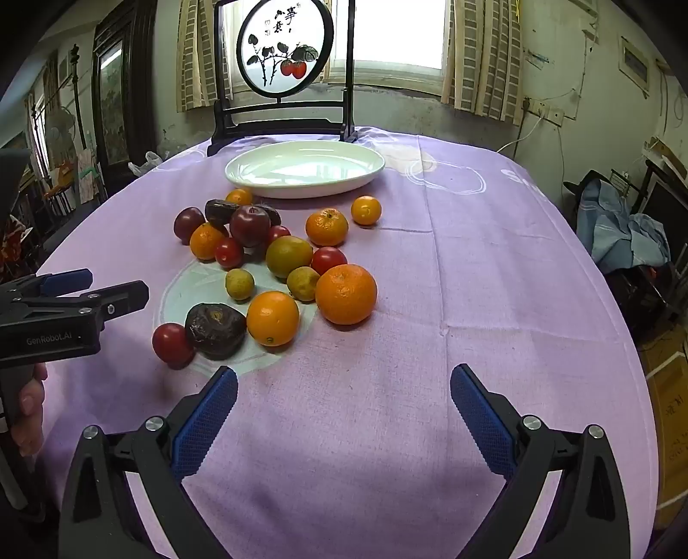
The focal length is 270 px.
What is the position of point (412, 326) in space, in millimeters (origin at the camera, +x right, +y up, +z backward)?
(51, -26, -199)

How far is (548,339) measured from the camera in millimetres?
181

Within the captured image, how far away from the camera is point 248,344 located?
0.18m

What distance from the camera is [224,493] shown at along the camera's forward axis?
10.7cm

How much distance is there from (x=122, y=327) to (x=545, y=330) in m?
0.39

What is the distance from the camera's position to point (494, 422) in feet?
0.23

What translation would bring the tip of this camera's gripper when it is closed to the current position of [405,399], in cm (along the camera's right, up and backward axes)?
(3.7, -3.2, -2.8)

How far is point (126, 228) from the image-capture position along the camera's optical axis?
1.000 ft

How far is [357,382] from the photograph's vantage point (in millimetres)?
165

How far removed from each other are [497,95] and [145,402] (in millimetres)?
1205

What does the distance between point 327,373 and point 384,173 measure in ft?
1.17

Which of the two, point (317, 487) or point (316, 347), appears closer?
point (317, 487)

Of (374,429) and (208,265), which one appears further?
(208,265)

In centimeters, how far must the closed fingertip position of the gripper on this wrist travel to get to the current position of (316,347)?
5.9

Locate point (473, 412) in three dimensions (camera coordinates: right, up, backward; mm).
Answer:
(49, -46, -86)

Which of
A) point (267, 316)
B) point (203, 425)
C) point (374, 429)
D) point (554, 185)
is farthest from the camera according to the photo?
point (554, 185)

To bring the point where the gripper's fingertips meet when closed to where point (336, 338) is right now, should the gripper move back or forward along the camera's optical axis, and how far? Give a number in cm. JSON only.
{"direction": "forward", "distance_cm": 6.1}

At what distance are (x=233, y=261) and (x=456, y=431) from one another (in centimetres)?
23.0

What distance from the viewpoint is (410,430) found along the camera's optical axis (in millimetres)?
141

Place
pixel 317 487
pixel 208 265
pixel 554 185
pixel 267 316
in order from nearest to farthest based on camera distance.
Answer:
1. pixel 317 487
2. pixel 267 316
3. pixel 208 265
4. pixel 554 185

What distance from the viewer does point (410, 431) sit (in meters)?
0.14

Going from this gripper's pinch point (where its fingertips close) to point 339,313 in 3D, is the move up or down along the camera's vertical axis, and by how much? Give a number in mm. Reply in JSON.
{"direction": "up", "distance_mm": 22}

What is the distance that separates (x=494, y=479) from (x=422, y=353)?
0.345 feet

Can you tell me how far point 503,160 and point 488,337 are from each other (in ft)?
1.88

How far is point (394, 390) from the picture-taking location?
16.1 centimetres

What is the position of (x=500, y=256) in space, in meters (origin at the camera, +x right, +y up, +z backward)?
(0.175, 0.040, -0.262)

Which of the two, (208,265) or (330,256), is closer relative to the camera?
(330,256)
